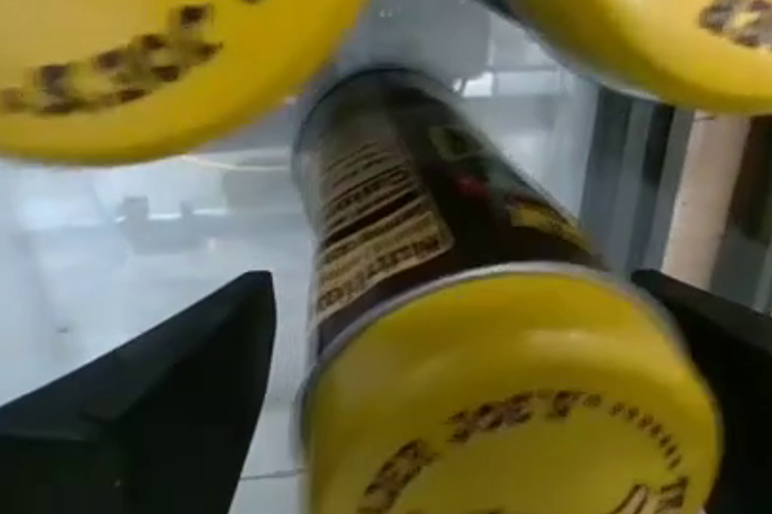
### If this were one lens of a stereo pair, which would show the smaller disparity between left and right images: the yellow lid at pixel (71, 0) or the yellow-lidded seasoning jar at pixel (507, 410)?
The yellow-lidded seasoning jar

### In a camera frame with z pointing forward, is the z-offset from the yellow lid at pixel (71, 0) to the yellow-lidded seasoning jar at pixel (507, 410) positive or negative?
Positive

### After rotating the image 360 degrees, does the yellow-lidded seasoning jar at pixel (507, 410) appear to the left of the yellow lid at pixel (71, 0)?
No

### To wedge a folded napkin into the gap between the yellow lid at pixel (71, 0) and the yellow-lidded seasoning jar at pixel (507, 410), which side of the yellow-lidded seasoning jar at pixel (507, 410) should it go against, from the camera's view: right or left?
Left

